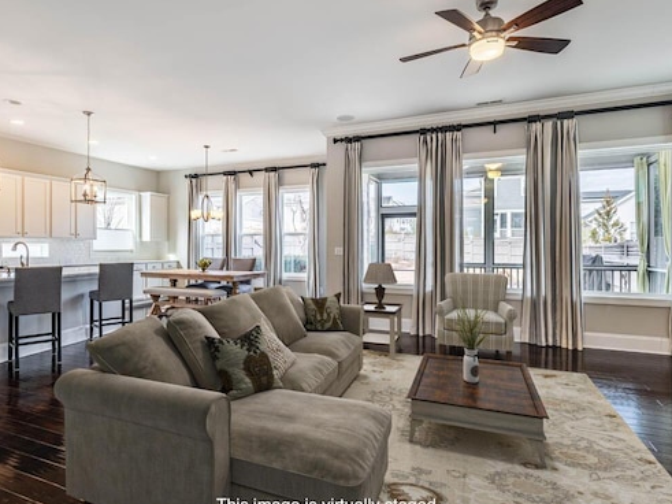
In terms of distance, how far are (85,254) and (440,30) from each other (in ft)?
23.6

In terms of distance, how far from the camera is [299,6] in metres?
2.92

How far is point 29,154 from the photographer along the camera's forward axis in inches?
254

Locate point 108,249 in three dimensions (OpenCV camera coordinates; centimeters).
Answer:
(-468, -4, 791)

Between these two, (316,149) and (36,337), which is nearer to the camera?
(36,337)

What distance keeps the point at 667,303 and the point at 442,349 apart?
104 inches

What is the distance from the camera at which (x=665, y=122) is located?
4.63 meters

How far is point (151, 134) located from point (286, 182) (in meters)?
2.56

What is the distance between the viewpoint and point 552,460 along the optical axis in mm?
2370

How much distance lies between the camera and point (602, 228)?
5.35 m

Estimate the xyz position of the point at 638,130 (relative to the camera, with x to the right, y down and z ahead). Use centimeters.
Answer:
(358, -144, 472)

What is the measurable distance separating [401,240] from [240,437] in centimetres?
498

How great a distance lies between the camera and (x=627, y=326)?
15.9 feet

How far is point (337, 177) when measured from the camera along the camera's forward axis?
6070 millimetres

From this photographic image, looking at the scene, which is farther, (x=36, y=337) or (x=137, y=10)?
(x=36, y=337)

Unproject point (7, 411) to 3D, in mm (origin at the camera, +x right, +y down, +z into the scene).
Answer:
(-2526, 1224, 2949)

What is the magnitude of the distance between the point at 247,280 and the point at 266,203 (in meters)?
2.28

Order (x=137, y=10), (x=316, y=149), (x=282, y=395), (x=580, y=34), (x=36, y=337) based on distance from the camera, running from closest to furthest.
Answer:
(x=282, y=395), (x=137, y=10), (x=580, y=34), (x=36, y=337), (x=316, y=149)

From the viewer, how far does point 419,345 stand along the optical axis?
5.02 metres

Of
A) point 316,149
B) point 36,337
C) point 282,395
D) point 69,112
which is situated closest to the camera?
point 282,395

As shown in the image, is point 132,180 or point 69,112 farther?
point 132,180

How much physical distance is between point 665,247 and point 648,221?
1.42 ft

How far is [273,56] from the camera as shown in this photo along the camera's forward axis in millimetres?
3713
